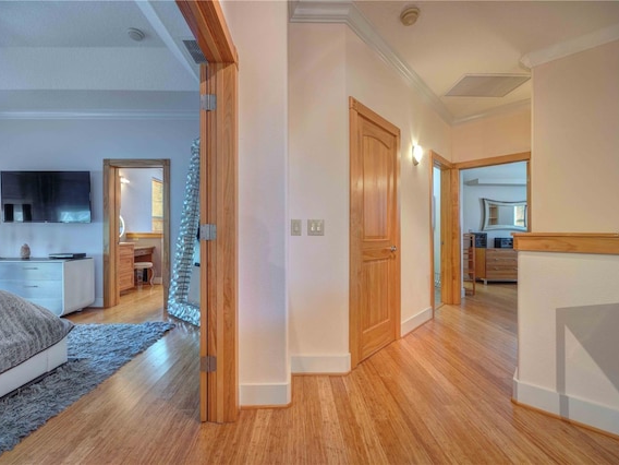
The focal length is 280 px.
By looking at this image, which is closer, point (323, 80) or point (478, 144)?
point (323, 80)

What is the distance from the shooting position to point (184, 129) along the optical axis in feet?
12.7

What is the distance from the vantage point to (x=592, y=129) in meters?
2.52

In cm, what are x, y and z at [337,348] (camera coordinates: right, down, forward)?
(21, 87, 211)

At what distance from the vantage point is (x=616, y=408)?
4.75 feet

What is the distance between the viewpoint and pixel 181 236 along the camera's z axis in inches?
147

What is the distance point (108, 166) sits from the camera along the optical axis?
3796 millimetres

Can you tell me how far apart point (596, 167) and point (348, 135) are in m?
2.26

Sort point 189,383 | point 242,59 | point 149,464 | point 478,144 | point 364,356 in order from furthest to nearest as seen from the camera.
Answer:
1. point 478,144
2. point 364,356
3. point 189,383
4. point 242,59
5. point 149,464

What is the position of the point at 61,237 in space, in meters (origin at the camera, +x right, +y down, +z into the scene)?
(-3.41, 0.07, 3.79)

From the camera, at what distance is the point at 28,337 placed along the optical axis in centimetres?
178

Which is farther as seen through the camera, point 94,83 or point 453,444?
point 94,83

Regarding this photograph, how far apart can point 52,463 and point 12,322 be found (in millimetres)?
1002

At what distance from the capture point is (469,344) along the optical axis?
104 inches

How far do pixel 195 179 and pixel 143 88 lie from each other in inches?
44.5

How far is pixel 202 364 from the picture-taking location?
1.53 metres

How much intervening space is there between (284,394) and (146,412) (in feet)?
2.66

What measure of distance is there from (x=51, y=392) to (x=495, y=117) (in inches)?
208

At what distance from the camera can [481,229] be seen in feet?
21.4

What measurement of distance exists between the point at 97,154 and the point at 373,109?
3724mm

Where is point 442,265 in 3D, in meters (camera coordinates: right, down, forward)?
(1.96, 0.49, 4.18)

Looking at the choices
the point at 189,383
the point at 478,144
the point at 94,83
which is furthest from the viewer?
the point at 478,144

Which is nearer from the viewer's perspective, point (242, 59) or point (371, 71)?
point (242, 59)
